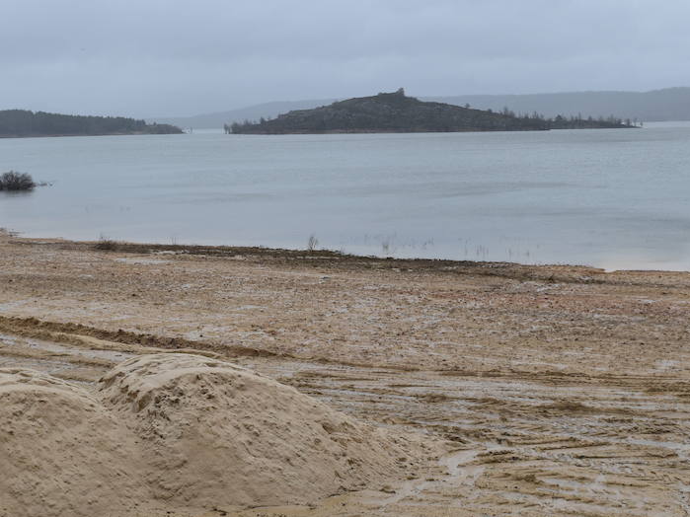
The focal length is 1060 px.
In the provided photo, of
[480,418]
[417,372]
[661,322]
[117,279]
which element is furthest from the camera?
[117,279]

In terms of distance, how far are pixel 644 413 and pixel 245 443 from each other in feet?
17.4

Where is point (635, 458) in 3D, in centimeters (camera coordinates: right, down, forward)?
(280, 195, 1058)

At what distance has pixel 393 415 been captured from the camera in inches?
475

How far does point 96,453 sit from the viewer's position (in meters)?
8.69

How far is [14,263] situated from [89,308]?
8.64 metres

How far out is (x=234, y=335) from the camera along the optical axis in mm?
17026

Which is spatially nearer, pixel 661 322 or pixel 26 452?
pixel 26 452

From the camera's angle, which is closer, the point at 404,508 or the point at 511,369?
the point at 404,508

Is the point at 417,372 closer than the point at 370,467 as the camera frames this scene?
No

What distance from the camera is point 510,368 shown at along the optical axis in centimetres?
1497

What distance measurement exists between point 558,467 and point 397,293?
1202cm

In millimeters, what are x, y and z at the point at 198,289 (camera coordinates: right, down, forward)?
(-3108, 663, 22305)

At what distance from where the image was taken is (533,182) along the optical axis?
69910 mm

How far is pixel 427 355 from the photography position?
1569 cm

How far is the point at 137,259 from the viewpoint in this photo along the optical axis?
28.9 metres

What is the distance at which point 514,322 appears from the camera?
61.4ft

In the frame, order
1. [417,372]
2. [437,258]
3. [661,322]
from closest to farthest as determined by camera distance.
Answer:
[417,372], [661,322], [437,258]

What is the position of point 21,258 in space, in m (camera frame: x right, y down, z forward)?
(-8.98, 0.01, 28.65)

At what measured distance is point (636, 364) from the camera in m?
15.4

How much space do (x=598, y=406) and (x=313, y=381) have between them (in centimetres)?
350

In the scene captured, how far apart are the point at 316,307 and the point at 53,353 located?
21.0 ft

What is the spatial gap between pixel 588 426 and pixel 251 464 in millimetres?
4356
